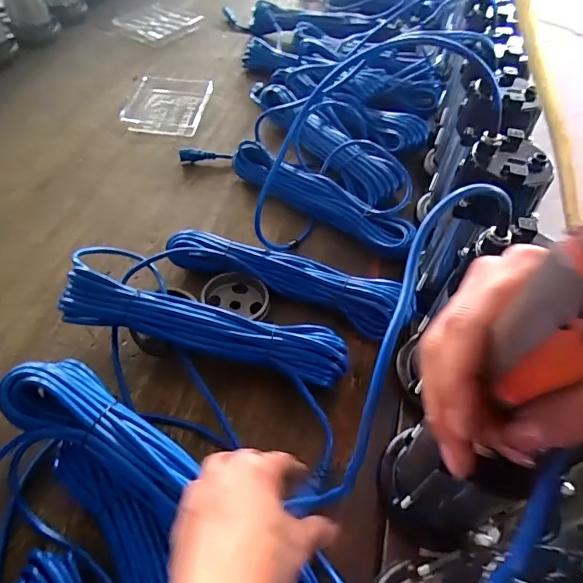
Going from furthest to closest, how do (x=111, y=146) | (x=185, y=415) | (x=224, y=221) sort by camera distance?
(x=111, y=146), (x=224, y=221), (x=185, y=415)

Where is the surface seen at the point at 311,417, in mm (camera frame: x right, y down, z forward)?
(23, 141, 506)

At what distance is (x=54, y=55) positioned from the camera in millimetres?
1108

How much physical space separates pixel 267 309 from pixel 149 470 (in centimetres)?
24.7

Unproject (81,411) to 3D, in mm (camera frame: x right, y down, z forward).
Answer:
(-200, 115, 429)

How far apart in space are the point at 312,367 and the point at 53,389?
26.8cm

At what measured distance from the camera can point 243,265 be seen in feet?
2.04

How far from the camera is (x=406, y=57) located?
0.92 metres

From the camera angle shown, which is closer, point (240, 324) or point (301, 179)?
point (240, 324)

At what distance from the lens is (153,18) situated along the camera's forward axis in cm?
117.1

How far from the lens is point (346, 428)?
21.41 inches

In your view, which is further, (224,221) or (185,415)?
(224,221)

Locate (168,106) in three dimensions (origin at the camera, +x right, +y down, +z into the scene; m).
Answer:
(-0.257, -0.388, 0.942)

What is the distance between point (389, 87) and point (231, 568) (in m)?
0.94

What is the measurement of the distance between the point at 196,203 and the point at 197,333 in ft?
1.03

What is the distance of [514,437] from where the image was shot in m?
0.19

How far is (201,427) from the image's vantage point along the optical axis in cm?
51.4

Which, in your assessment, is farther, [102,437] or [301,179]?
[301,179]

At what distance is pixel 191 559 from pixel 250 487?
5.1 centimetres

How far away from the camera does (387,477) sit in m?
0.48

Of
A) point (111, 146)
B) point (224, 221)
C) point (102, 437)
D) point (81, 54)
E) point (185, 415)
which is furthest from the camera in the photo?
point (81, 54)

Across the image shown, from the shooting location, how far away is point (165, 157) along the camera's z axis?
2.824 ft

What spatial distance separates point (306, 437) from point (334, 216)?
36.6cm
